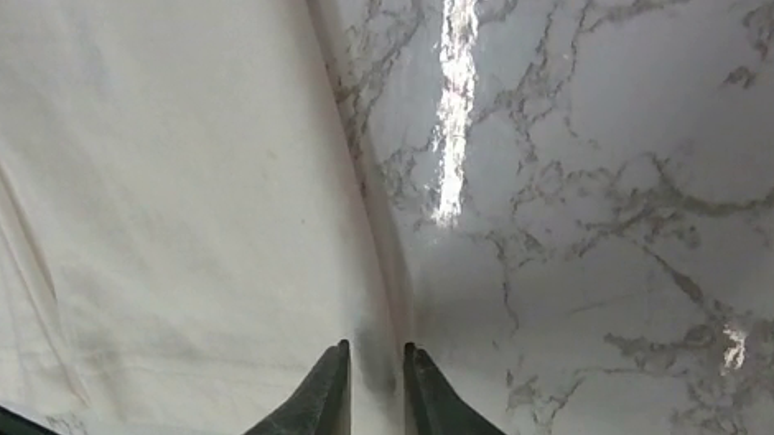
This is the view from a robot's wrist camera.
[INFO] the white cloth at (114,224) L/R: Left.
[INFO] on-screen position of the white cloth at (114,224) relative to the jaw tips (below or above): Above.
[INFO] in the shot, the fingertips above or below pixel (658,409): Above.
